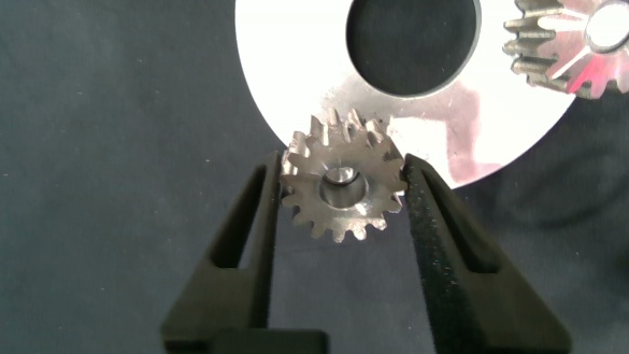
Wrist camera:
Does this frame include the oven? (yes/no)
No
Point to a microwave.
Can't see any microwave
